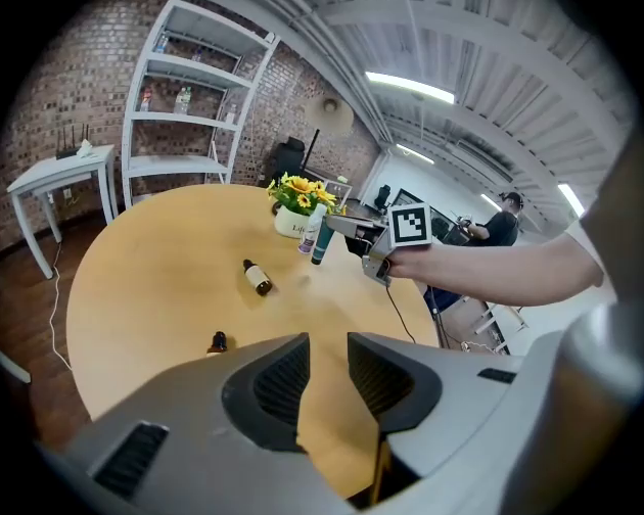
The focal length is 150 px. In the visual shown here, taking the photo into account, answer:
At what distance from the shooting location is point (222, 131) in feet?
4.572

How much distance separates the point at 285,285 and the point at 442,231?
5.274 metres

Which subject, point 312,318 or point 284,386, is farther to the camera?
point 312,318

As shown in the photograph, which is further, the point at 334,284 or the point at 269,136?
the point at 269,136

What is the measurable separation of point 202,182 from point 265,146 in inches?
43.08

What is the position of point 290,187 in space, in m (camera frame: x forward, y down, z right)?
(0.390, -0.189, -0.085)

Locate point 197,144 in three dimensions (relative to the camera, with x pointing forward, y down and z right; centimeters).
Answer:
(127.5, -133.3, -148.2)

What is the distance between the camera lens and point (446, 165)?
11.735 feet

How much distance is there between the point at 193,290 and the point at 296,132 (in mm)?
3050

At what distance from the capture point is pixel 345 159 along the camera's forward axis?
12.656 feet

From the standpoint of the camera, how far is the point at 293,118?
199.9 cm

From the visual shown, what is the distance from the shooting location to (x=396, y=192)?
16.415 feet

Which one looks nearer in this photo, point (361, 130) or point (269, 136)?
point (269, 136)

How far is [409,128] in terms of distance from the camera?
9.891 ft

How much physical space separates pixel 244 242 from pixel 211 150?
79.32 inches

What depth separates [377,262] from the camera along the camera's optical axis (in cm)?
27.4

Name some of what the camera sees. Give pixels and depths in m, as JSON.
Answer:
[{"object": "teal bottle", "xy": [319, 242], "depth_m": 0.354}]

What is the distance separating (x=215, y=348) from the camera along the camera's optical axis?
0.516 ft
